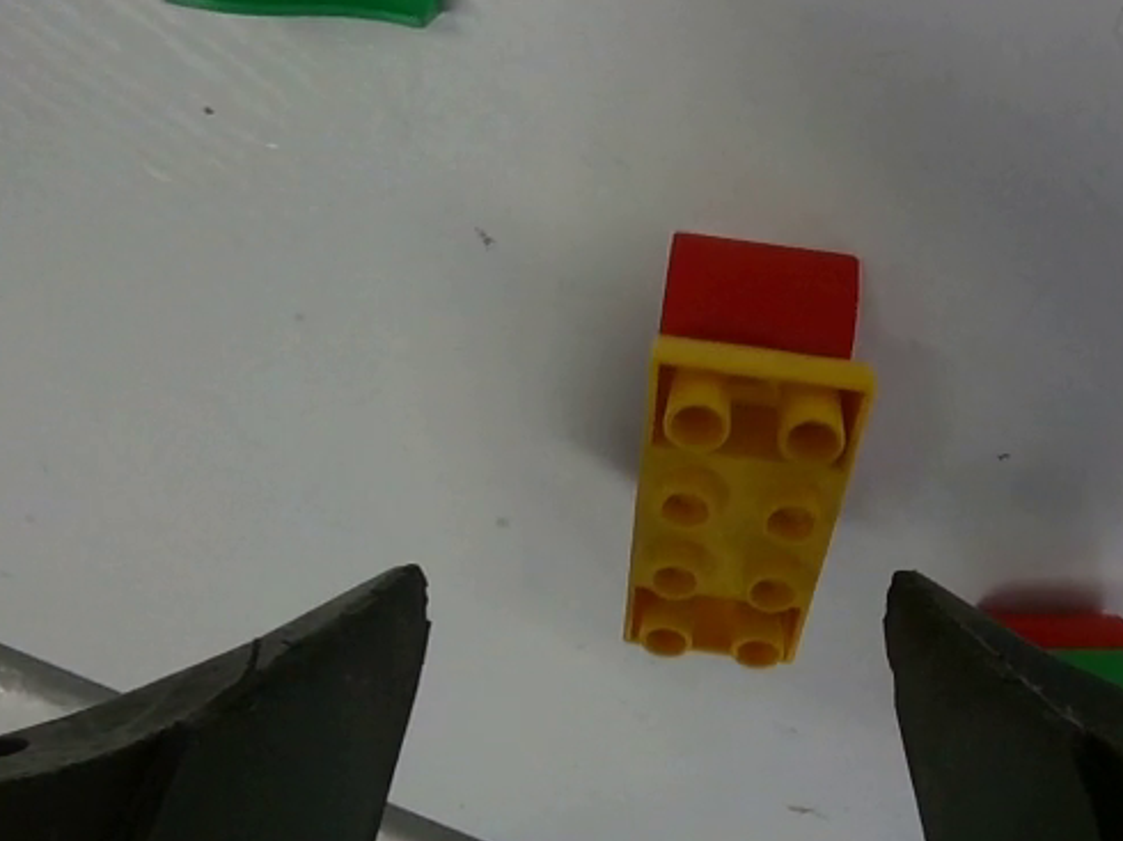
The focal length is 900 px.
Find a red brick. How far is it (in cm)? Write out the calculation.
Pixel: (759, 296)
Edges: (665, 282), (858, 308)
Size in pixels = √((858 - 665)² + (308 - 282)²) = 195 px
Physical size ≈ 3.2 cm
Depth = focal length · physical size / size in pixels = 900 · 3.2 / 195 = 14.8 cm
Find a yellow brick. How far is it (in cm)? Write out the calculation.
Pixel: (748, 505)
Edges: (640, 491), (836, 517)
Size in pixels = √((836 - 640)² + (517 - 491)²) = 198 px
Physical size ≈ 3.0 cm
Depth = focal length · physical size / size in pixels = 900 · 3.0 / 198 = 13.6 cm
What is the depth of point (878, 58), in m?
0.13
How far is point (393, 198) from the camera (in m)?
0.15
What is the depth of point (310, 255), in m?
0.16
